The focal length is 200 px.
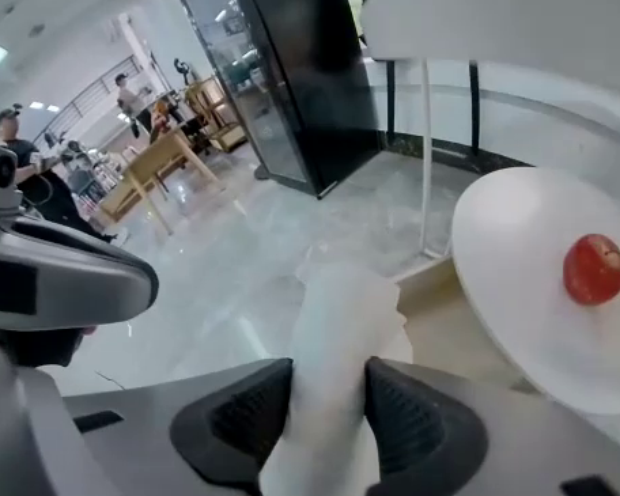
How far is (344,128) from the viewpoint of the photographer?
29.18 inches

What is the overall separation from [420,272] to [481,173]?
2.117 feet

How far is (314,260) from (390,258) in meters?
0.222

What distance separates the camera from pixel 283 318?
1.719 feet

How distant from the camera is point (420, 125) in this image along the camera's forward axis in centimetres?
67.5

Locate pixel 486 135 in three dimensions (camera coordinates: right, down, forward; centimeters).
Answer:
(56.0, -37.6, 49.0)

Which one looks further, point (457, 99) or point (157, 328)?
point (157, 328)

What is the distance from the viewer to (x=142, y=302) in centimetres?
8.6

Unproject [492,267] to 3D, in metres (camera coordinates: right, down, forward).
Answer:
(0.239, 0.023, 0.212)

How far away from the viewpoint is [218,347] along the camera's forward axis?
53.7cm

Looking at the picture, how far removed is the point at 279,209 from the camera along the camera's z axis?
0.881 m

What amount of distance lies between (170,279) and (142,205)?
84.83 inches

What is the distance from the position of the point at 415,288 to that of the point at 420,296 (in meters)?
0.021

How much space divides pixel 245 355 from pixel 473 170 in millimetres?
973

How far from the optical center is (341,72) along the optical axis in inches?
24.27

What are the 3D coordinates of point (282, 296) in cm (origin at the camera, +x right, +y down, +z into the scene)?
(-8.0, 13.8, 57.2)

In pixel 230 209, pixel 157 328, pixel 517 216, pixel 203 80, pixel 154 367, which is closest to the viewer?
pixel 517 216

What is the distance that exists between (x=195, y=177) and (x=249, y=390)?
2.288 meters

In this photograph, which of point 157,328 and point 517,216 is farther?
point 157,328

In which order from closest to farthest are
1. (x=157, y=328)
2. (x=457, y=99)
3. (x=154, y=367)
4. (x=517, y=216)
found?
(x=517, y=216) < (x=457, y=99) < (x=154, y=367) < (x=157, y=328)

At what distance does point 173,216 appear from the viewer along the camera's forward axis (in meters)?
1.416

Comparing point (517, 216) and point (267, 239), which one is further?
point (267, 239)

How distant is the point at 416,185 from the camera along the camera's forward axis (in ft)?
2.230
